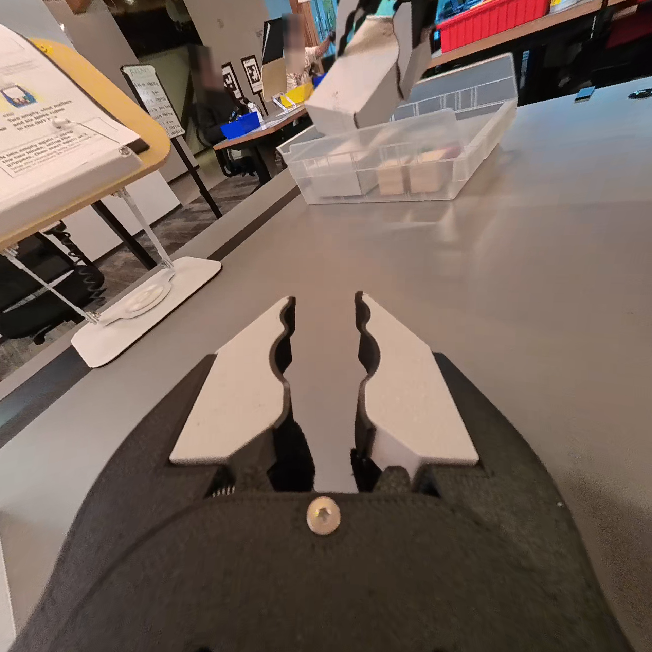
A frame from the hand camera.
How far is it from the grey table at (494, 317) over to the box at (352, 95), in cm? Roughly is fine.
36 centimeters
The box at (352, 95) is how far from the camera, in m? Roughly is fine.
0.37 meters
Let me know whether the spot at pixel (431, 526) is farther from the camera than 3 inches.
no
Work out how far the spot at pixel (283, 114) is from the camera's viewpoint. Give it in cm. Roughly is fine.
231 centimeters
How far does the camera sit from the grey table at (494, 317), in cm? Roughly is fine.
21 centimeters
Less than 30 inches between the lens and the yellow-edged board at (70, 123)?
yes
